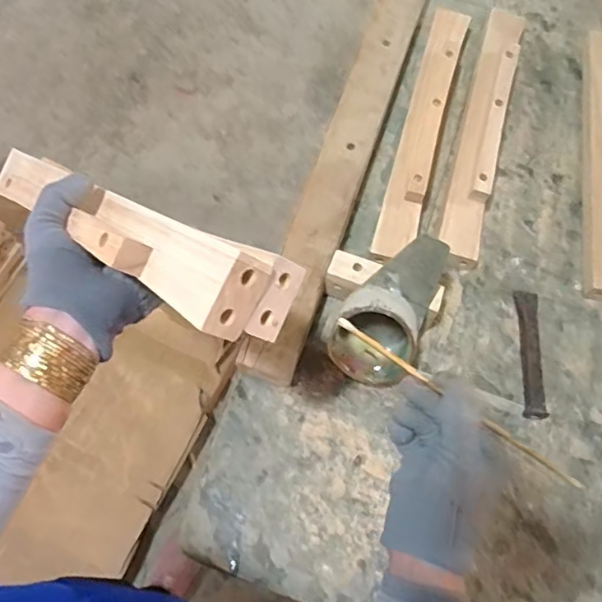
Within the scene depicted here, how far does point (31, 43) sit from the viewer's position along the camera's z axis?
1.833 metres

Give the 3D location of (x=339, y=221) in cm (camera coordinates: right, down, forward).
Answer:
(4.2, -8.8, 60.9)

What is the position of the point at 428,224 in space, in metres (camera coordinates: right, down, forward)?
(0.152, -0.090, 0.656)

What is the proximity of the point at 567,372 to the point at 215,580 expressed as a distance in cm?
92.1

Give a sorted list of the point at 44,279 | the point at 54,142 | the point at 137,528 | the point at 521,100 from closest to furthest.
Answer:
the point at 44,279
the point at 521,100
the point at 137,528
the point at 54,142

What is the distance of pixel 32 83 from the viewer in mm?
1834

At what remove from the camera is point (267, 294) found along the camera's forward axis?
0.315 metres

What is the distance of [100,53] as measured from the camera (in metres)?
1.746

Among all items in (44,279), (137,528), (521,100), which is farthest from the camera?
(137,528)

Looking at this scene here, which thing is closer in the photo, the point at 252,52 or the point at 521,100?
the point at 521,100

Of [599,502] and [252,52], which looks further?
[252,52]

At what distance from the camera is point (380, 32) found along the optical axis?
2.367 ft

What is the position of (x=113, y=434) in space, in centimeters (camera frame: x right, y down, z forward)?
(-41.2, 29.3, 121.0)

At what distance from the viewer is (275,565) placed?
51.8 cm

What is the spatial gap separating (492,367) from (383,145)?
30.3cm

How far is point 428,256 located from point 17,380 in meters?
0.369

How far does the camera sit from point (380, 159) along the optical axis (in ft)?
2.247

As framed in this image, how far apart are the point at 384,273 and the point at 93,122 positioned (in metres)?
1.379

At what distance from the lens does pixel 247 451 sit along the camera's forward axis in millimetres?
553

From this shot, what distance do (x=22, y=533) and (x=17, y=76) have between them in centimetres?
145.2

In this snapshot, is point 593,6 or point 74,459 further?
point 74,459

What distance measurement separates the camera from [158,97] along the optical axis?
173.1 cm

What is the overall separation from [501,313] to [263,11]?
1.657m
